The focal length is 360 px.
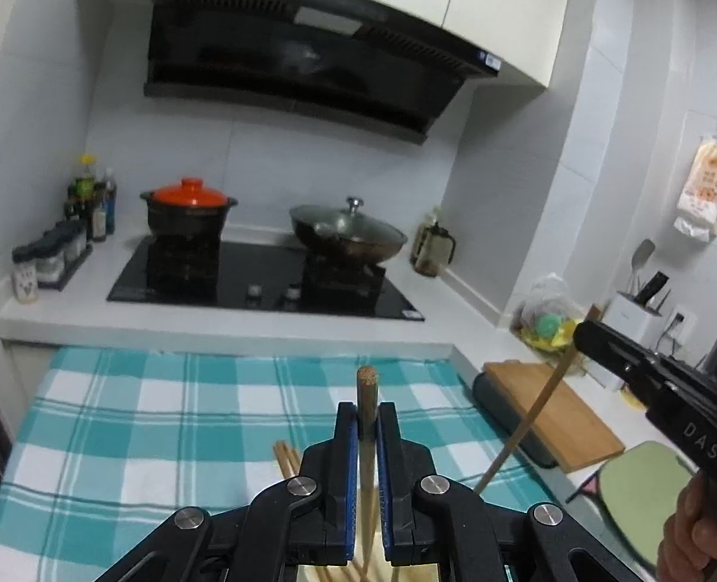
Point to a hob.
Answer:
[260, 278]

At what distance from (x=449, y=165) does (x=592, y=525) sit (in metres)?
1.210

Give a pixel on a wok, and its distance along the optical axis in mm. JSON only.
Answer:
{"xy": [348, 234], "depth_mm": 856}

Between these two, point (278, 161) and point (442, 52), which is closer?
point (442, 52)

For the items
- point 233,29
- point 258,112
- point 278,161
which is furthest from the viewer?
point 278,161

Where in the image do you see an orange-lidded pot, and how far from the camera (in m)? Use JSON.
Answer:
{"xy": [189, 213], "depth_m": 0.751}

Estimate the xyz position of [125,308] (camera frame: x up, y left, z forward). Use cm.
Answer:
(-2.6, 46.4, 62.1)

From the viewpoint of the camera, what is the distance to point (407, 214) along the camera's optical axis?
4.315 ft

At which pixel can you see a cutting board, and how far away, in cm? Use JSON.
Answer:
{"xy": [555, 414], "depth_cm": 61.7}

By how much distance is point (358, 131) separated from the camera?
1124mm

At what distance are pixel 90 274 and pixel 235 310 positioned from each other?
387 mm

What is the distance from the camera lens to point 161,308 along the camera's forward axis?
65.7cm

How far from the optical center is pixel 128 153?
90.3 centimetres

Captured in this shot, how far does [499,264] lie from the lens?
1033 mm

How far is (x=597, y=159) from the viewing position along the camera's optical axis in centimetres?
86.0

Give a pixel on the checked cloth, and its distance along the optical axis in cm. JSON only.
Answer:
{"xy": [159, 403], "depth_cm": 50.7}

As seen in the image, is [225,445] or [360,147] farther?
[360,147]

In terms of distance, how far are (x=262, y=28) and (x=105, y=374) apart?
0.847 metres

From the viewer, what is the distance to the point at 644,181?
2.432ft

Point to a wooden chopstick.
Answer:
[367, 385]

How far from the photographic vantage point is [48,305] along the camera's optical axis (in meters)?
0.541

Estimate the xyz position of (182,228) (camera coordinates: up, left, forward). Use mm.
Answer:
(150, 404, 768)

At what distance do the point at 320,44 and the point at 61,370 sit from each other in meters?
0.939
